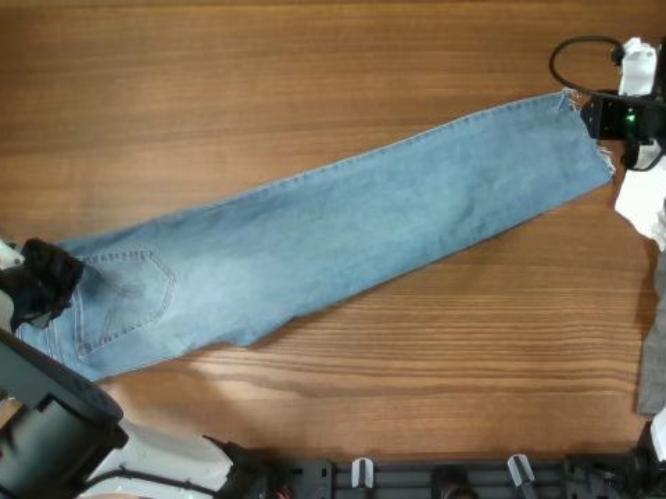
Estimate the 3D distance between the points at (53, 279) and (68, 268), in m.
0.02
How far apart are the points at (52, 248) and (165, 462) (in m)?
0.36
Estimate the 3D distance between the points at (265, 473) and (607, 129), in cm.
62.0
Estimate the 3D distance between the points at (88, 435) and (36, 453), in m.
0.03
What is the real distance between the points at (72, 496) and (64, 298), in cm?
38.5
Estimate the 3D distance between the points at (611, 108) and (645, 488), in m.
0.48
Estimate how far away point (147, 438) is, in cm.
57.5
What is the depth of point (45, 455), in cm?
45.2
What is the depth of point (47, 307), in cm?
78.9
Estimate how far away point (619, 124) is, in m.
0.86
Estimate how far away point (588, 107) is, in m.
0.93
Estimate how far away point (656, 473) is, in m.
0.68
